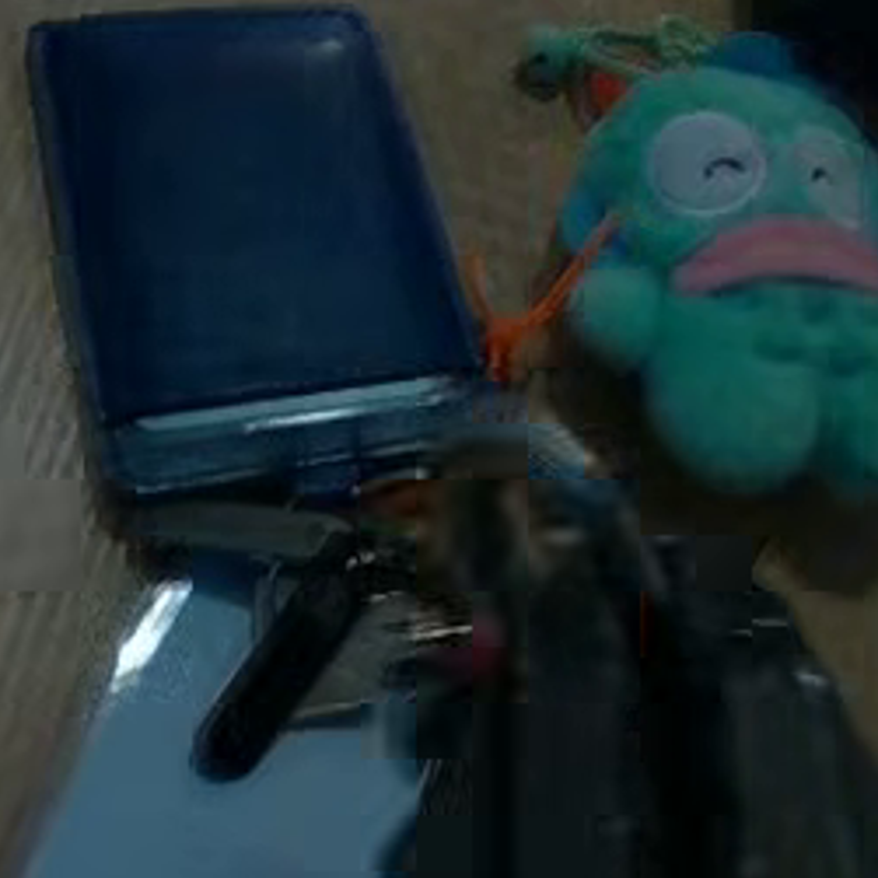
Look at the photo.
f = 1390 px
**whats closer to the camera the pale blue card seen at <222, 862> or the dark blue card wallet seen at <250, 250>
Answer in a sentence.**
The pale blue card is closer to the camera.

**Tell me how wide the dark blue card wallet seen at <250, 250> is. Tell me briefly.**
Around 70 mm across.

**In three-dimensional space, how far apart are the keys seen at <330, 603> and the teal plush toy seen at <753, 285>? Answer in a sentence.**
I'd say 98 mm.

